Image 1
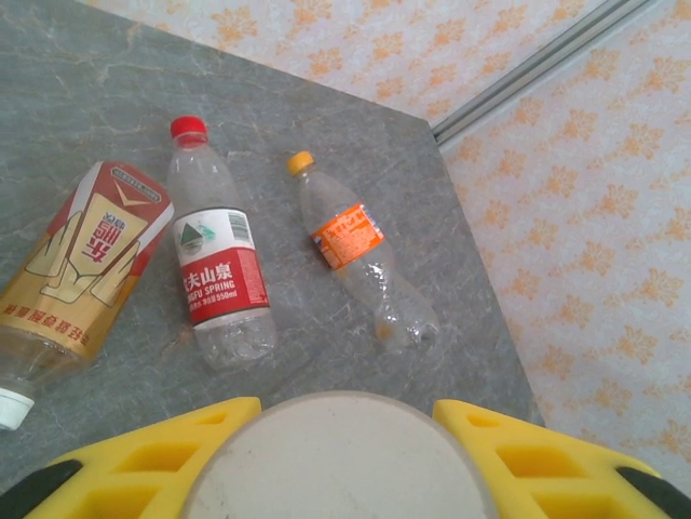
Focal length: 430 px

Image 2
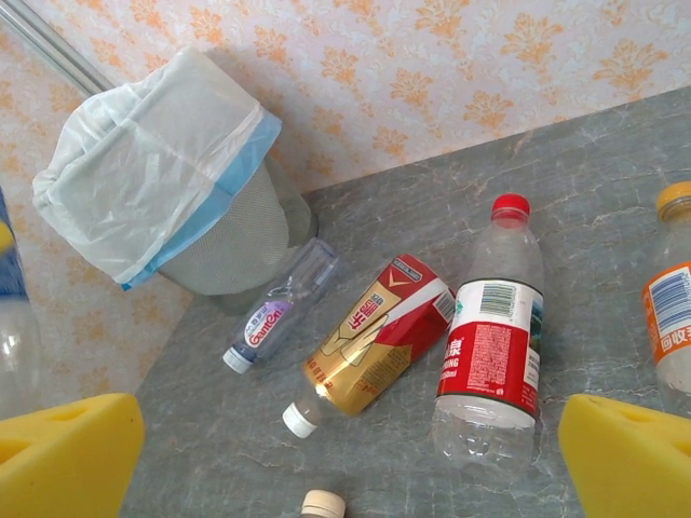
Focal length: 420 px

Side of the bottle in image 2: right.
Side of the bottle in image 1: left.
